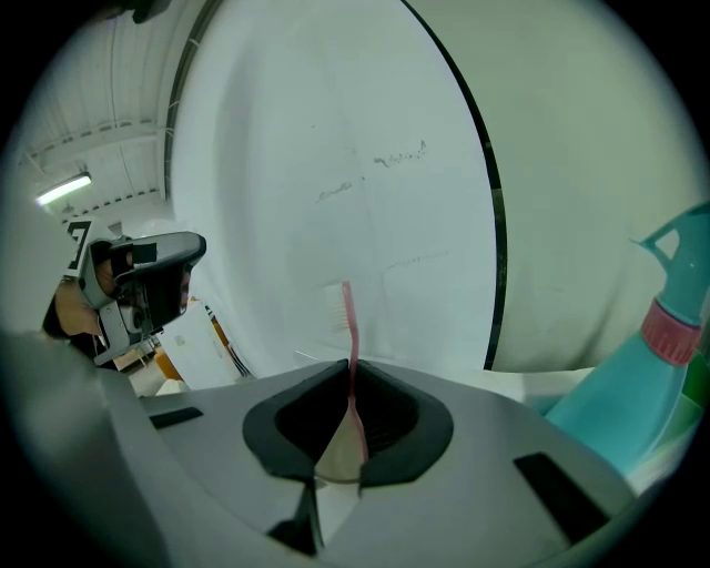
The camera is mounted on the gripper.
Judging from the image, how far is point (440, 279) from point (372, 154)?
(A) 117 millimetres (B) 59 millimetres
A
the camera and point (306, 337) less than 200 millimetres apart?
(A) No (B) Yes
A
I want to know how far point (372, 154) is from the camera.
(A) 82 millimetres (B) 39 millimetres (C) 57 millimetres (D) 118 millimetres
D
How much more remote from the camera is point (215, 192) than point (259, 202)?
(A) 50 millimetres (B) 106 millimetres
B
Report the point-to-point distance between point (212, 368) and point (306, 337).
(A) 988 millimetres (B) 698 millimetres
A
What's the camera's distance to point (440, 279)?
(A) 257 millimetres (B) 126 millimetres
B
